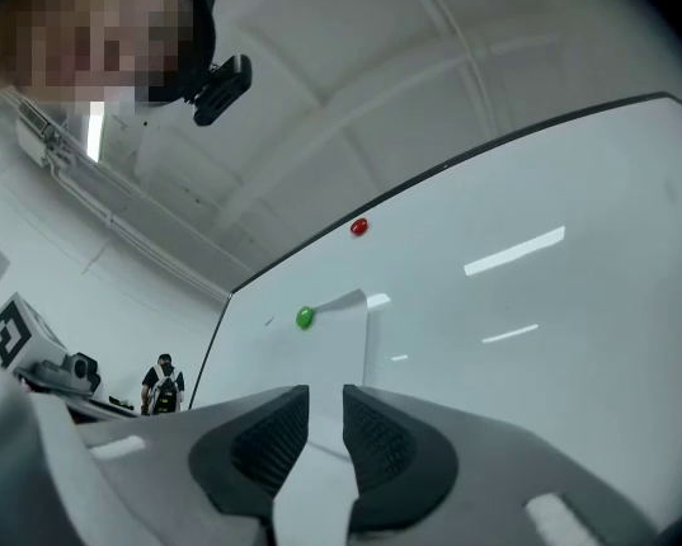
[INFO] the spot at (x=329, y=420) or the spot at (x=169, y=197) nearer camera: the spot at (x=329, y=420)
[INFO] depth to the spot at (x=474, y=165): 0.21 metres
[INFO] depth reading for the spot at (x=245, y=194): 2.40 metres
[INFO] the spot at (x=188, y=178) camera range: 2.12 metres
